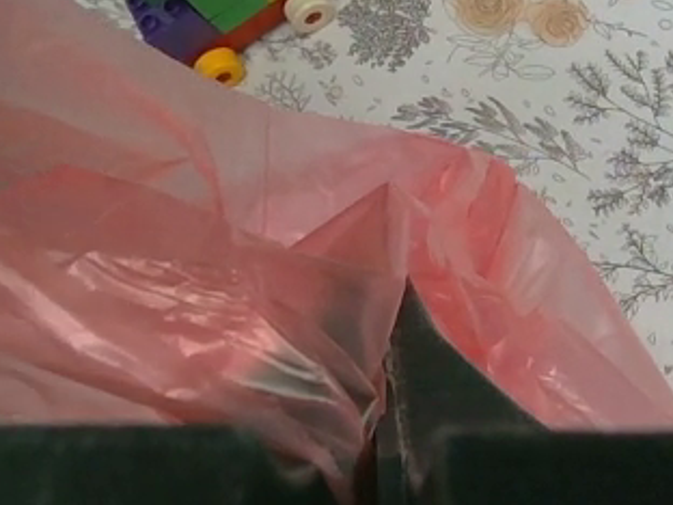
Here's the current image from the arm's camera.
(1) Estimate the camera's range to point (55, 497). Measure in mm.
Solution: That's 34 mm.
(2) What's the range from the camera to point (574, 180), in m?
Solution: Close to 0.429 m.
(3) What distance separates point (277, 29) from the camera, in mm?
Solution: It's roughly 506 mm from the lens.
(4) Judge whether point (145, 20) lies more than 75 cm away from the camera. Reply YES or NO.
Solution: NO
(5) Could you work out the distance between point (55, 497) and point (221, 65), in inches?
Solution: I'd say 18.7 in.
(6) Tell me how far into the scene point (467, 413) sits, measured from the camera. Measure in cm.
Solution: Around 8.5 cm.
